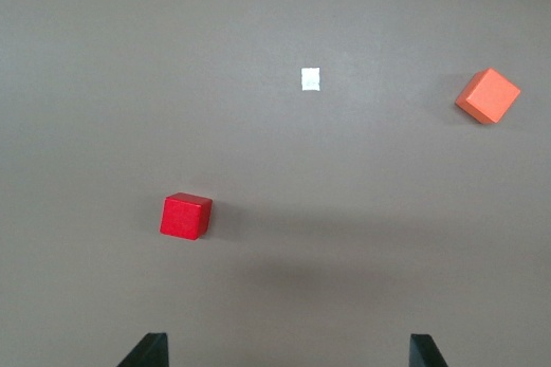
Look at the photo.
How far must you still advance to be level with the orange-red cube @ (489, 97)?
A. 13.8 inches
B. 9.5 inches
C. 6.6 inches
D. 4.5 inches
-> A.
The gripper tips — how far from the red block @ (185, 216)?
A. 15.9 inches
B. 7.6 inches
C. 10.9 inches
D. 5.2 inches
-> A.
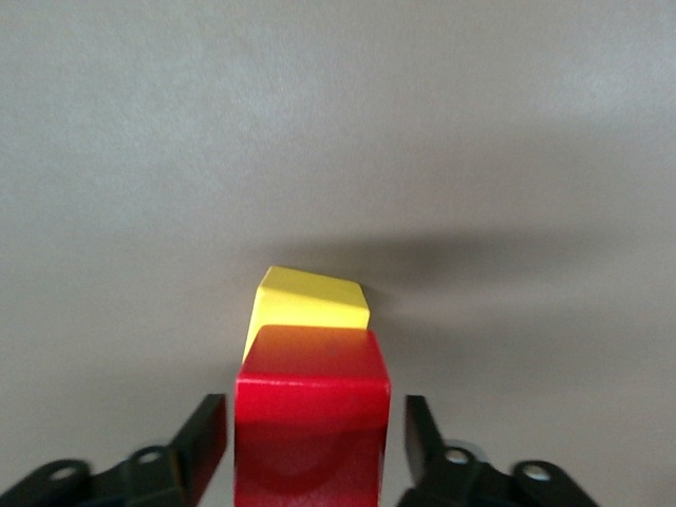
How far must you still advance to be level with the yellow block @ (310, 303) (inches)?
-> 0.4 inches
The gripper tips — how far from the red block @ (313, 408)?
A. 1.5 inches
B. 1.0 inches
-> A.
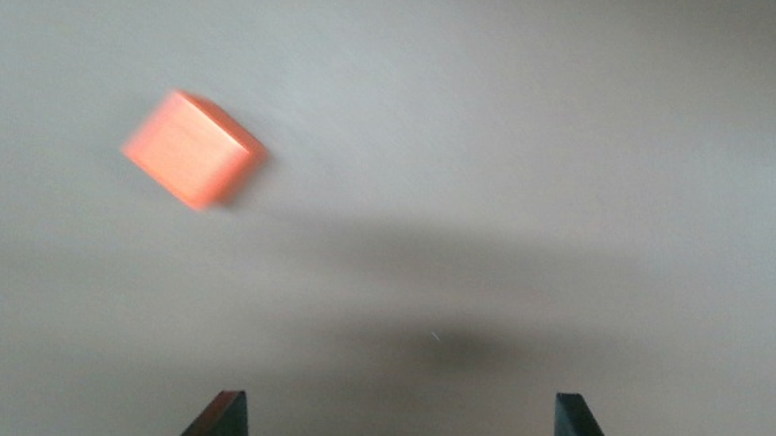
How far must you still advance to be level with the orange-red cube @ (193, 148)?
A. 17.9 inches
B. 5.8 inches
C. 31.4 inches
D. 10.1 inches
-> B.
